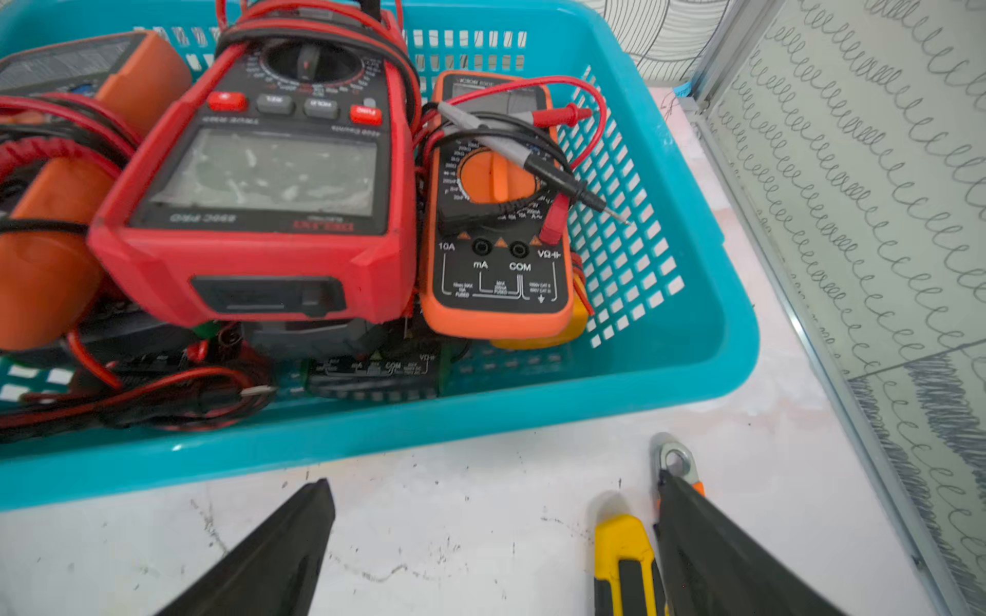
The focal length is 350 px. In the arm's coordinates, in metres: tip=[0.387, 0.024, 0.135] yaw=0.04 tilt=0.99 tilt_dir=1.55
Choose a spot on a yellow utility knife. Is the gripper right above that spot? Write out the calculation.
Yellow utility knife: at (625, 560)
Spot straight below the gripper: (469, 510)
Gap right in the picture: about 0.079 m
Gap up in the picture: about -0.021 m
Picture right, in the arm's axes = (cos(yaw), sin(yaw)) = (cos(0.04), sin(0.04)) = (0.999, 0.040)
Picture up, in the arm's axes = (-sin(yaw), cos(yaw)) = (-0.040, 0.999)
Move = gap right * picture right + gap up * picture up = 0.079 * (0.999, 0.040) + (-0.021) * (-0.040, 0.999) = (0.080, -0.018) m
Target = tip + move = (0.387, 0.024) + (0.080, -0.018) = (0.467, 0.006) m
Length of the move = sqrt(0.080^2 + (-0.018)^2) = 0.082 m
Lined up (within 0.02 m)? 0.082 >= 0.02, so no
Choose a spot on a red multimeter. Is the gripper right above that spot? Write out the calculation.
Red multimeter: at (268, 214)
Spot straight below the gripper: (469, 510)
Gap right in the picture: about -0.066 m
Gap up in the picture: about 0.066 m
Picture right, in the arm's axes = (cos(yaw), sin(yaw)) = (cos(0.04), sin(0.04)) = (0.999, 0.040)
Picture up, in the arm's axes = (-sin(yaw), cos(yaw)) = (-0.040, 0.999)
Move = gap right * picture right + gap up * picture up = -0.066 * (0.999, 0.040) + 0.066 * (-0.040, 0.999) = (-0.069, 0.063) m
Target = tip + move = (0.387, 0.024) + (-0.069, 0.063) = (0.318, 0.087) m
Length of the move = sqrt((-0.069)^2 + 0.063^2) = 0.093 m
Lined up (within 0.02 m)? 0.093 >= 0.02, so no
